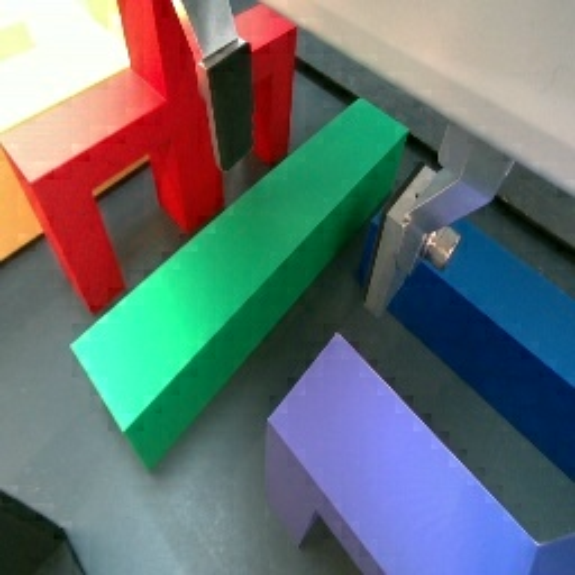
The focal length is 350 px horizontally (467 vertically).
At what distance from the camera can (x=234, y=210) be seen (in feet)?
0.57

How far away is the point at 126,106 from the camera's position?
15.7cm

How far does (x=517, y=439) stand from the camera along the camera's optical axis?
165 mm

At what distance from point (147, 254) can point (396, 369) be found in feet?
0.48

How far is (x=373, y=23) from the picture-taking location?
0.222 ft

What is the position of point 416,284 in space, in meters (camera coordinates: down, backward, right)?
(-0.001, -0.173, 0.067)

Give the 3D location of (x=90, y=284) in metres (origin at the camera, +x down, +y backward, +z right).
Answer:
(-0.001, -0.172, -0.094)

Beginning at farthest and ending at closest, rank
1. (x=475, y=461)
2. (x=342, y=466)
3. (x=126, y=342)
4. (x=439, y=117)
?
(x=439, y=117) → (x=475, y=461) → (x=126, y=342) → (x=342, y=466)

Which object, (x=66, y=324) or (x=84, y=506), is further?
(x=66, y=324)

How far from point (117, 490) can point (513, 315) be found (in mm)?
179

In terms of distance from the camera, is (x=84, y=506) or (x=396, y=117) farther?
(x=396, y=117)

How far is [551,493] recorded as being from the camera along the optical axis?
155 mm

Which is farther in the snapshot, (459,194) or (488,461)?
(488,461)

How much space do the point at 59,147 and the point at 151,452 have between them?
3.97 inches

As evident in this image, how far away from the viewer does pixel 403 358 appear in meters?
0.18

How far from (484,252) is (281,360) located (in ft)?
0.35

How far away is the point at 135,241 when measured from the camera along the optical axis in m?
0.21

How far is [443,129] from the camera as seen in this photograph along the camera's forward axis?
0.25 meters

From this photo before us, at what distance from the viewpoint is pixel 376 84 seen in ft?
0.89

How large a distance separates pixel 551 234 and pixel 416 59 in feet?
0.72

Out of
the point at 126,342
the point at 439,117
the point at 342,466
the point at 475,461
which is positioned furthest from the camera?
the point at 439,117

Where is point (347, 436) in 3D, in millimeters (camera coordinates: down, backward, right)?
(30, -93, 18)

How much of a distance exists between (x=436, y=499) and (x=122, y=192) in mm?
217
